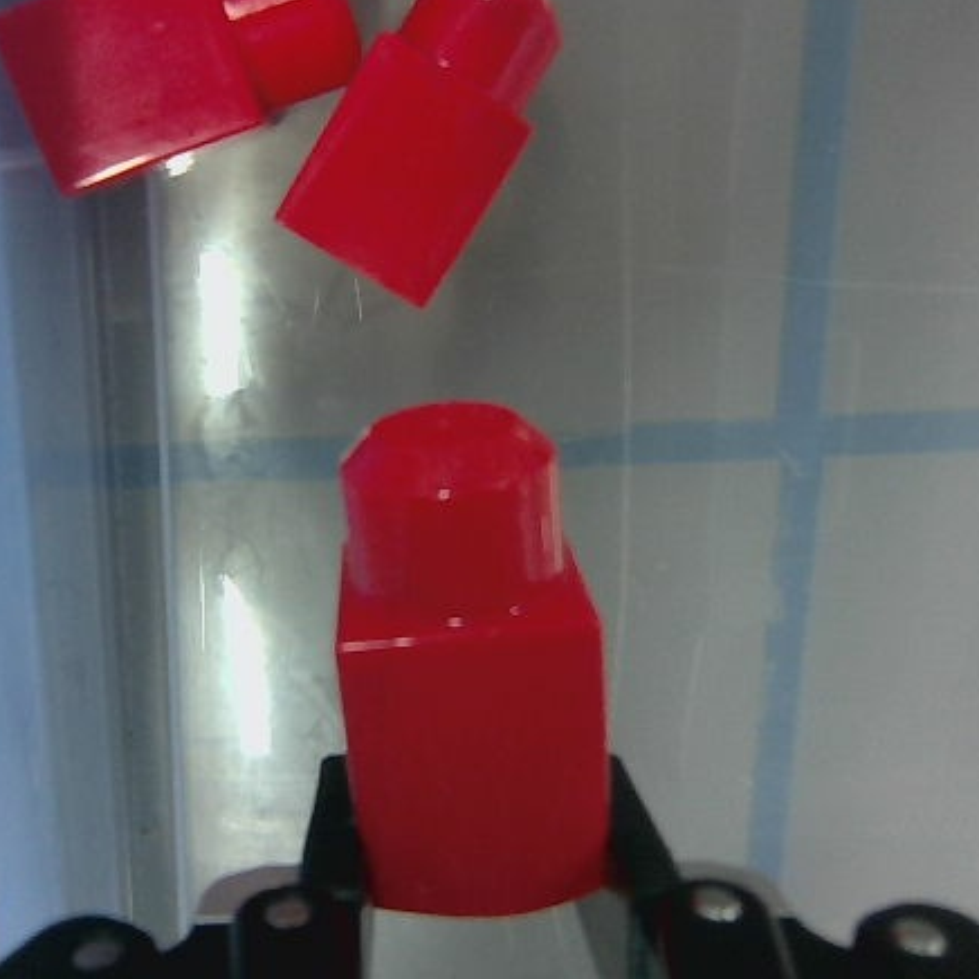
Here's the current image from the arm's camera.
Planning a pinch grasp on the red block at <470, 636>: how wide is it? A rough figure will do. 1 inch
